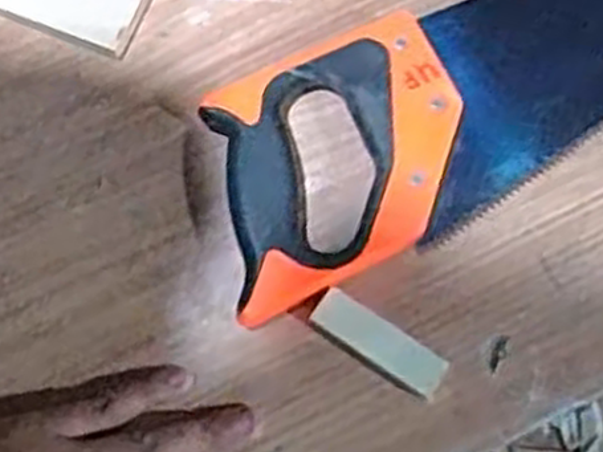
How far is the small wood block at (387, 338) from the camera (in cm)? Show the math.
Endpoints: (316, 303), (440, 384)
Real size ~ 7.0 cm
Size in pixels = sqrt((440 - 316)**2 + (384 - 303)**2) = 148 px
Focal length ~ 1000 px
Distance from the camera = focal length * real size / size in pixels = 1000 * 7.0 / 148 = 47.3 cm
